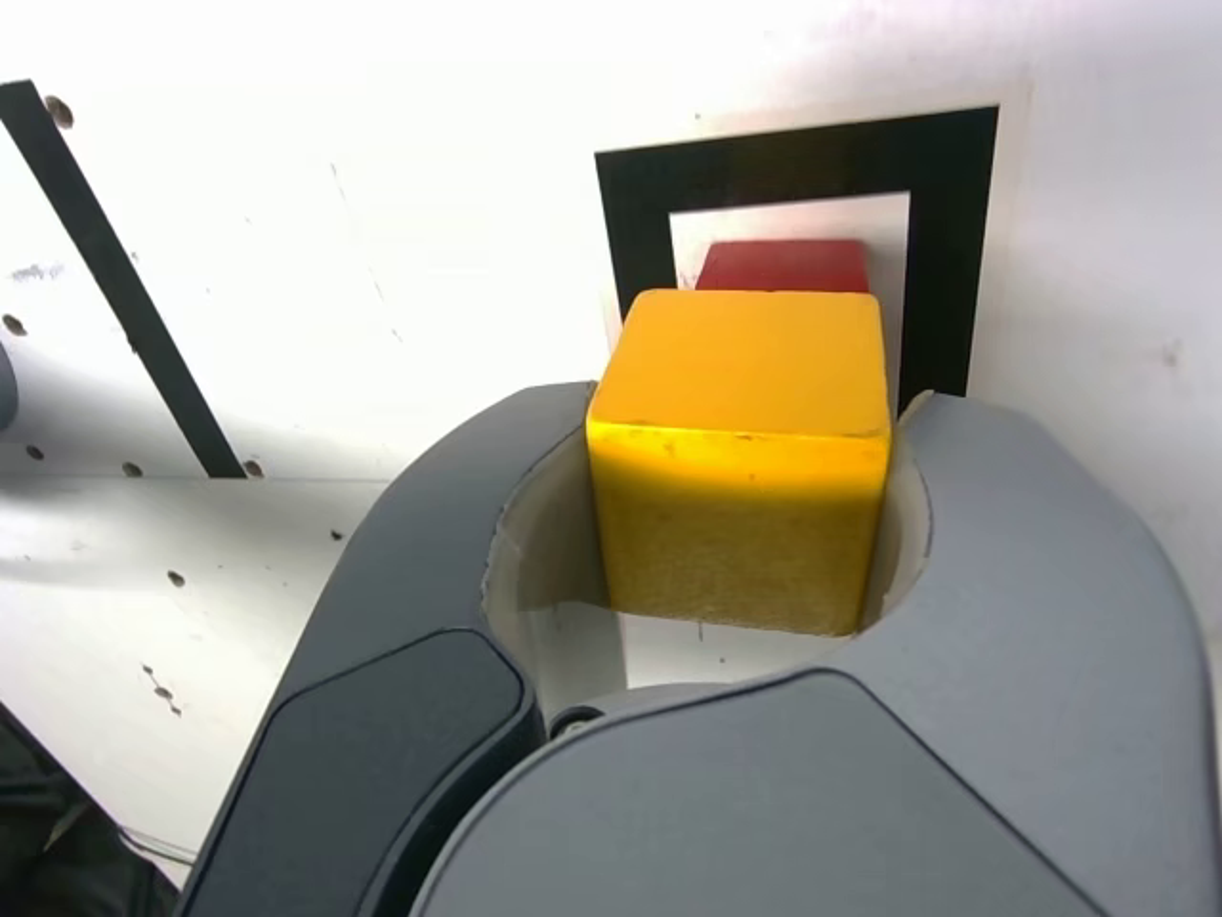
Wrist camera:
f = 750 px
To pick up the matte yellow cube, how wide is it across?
3.8 centimeters wide.
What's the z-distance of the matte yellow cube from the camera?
Maybe 9.8 centimeters.
